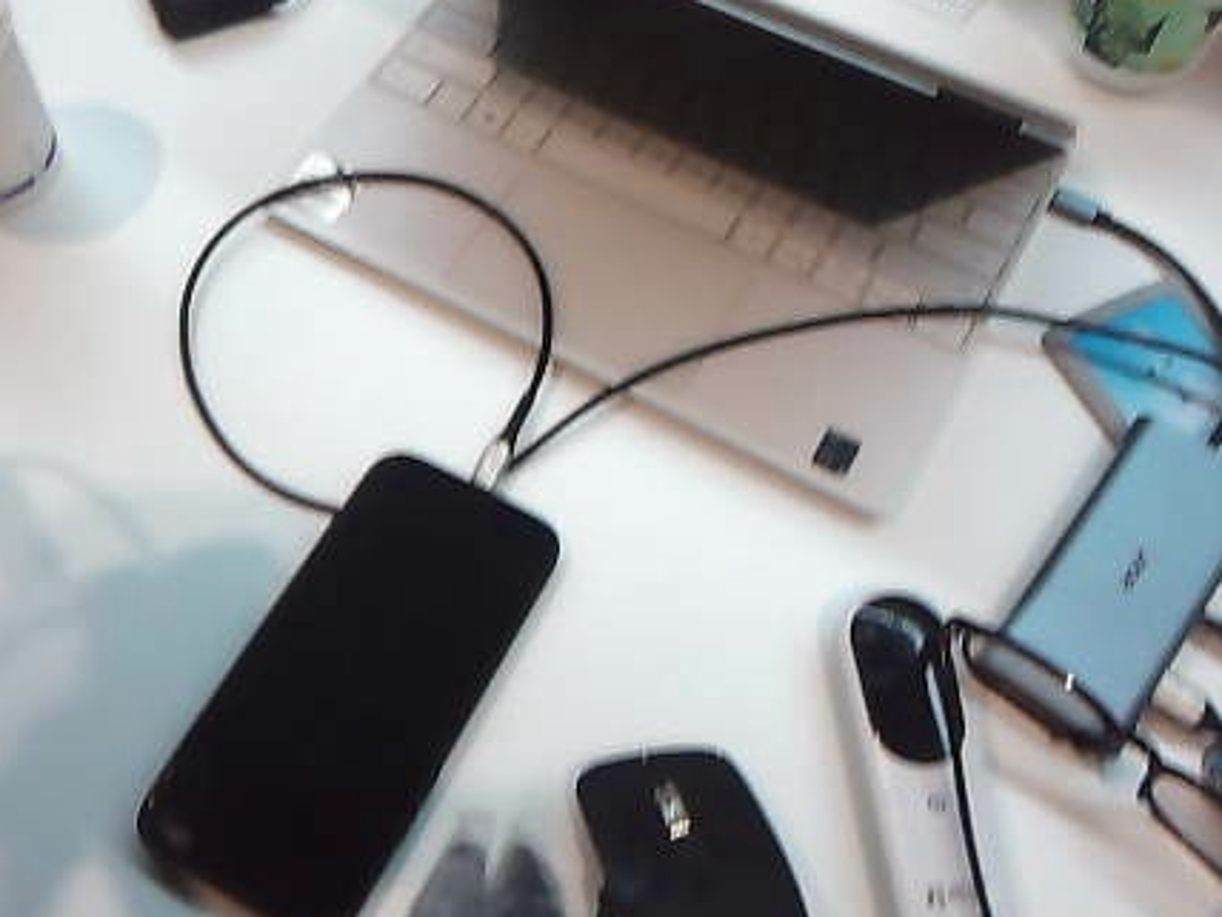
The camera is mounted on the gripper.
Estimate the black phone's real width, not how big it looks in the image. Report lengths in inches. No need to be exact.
3 inches
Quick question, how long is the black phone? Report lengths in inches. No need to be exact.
6 inches
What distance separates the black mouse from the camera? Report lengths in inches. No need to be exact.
15 inches
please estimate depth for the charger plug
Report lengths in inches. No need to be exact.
20 inches
